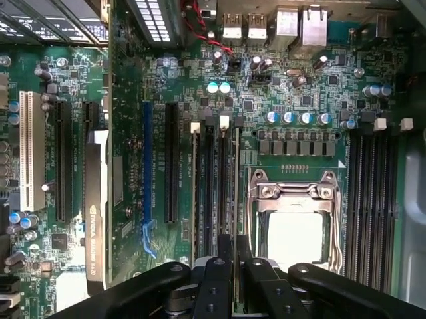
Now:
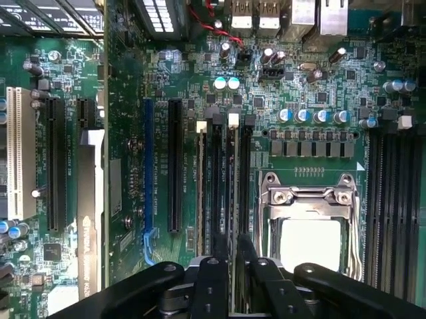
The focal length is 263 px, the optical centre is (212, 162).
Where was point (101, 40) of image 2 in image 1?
[104, 48]
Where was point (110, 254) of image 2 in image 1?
[113, 238]
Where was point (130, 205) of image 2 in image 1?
[130, 197]
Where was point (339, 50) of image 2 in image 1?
[321, 58]
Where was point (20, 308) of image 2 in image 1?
[30, 292]
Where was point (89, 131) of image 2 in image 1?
[95, 132]
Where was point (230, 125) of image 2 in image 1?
[221, 126]
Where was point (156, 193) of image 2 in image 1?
[154, 188]
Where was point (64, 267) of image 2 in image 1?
[70, 255]
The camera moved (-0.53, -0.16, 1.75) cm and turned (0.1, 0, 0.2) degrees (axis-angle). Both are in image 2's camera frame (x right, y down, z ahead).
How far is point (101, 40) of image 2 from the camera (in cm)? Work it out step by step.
Match in image 1: (104, 48)
Lens distortion: small
Corrected for the turn = (104, 48) rotated by (-0.1, 0, -0.2) degrees = (104, 49)
Shift in y = 49 − 40 = 9 px, too small to triangulate
Estimated depth ≈ 18.0 cm
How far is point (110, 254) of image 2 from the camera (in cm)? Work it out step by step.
Match in image 1: (113, 238)
Lens distortion: small
Corrected for the turn = (113, 238) rotated by (-0.1, 0, -0.2) degrees = (113, 239)
Shift in y = 239 − 254 = -15 px
Pixels from centre = 239 − 162 = 77 px
Depth = (focal length × move down − pixels from centre × move ahead) / shift = (263 × (-0.16) − 77 × 1.75) / (-15) = (-42.08 − 134.75) / (-15) = -176.83 / (-15) = 11.8 cm
